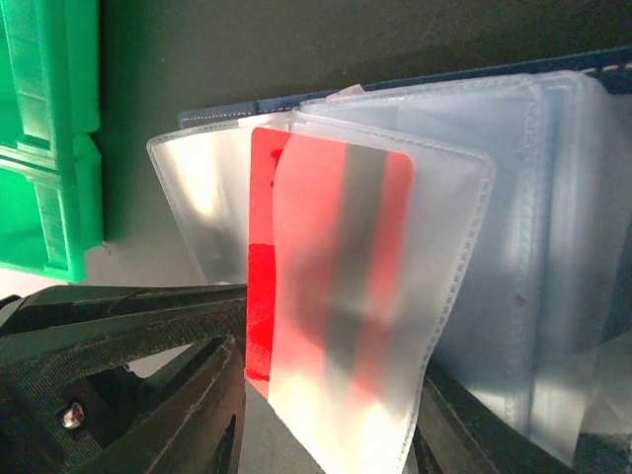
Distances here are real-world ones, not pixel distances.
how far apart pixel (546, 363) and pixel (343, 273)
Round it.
roughly 4 cm
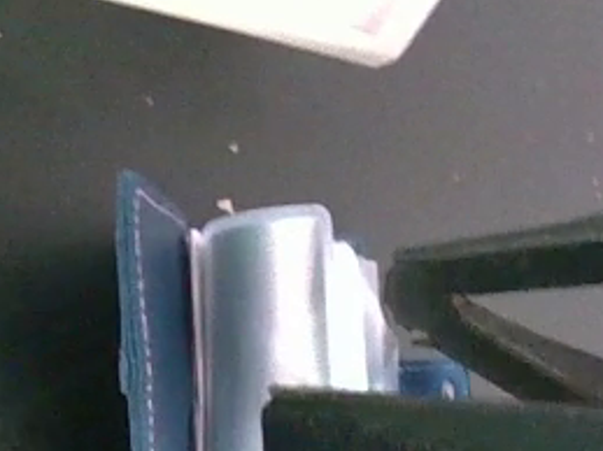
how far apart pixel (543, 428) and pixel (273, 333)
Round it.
roughly 8 cm
